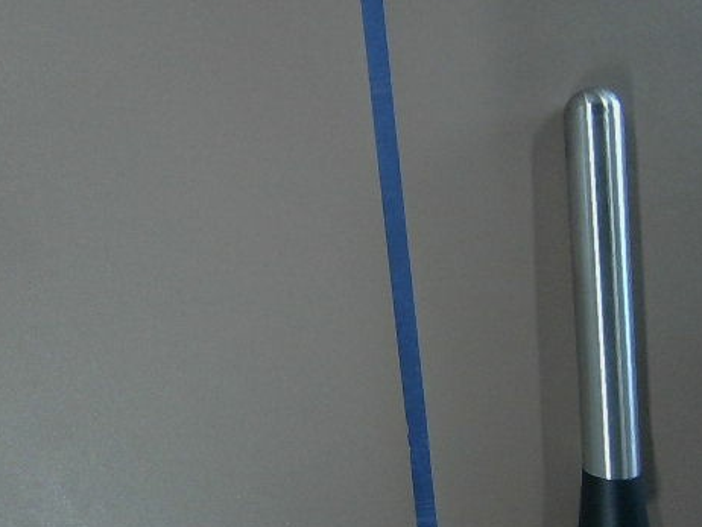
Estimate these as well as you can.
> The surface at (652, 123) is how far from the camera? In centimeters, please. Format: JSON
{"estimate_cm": 32.8}
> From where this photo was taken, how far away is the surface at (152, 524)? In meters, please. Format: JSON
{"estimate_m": 0.343}
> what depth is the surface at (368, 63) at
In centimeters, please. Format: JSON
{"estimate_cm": 31.7}
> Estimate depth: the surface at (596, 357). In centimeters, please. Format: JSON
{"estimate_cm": 32.4}
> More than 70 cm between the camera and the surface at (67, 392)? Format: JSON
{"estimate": false}
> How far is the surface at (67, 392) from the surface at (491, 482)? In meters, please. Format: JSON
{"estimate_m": 0.208}
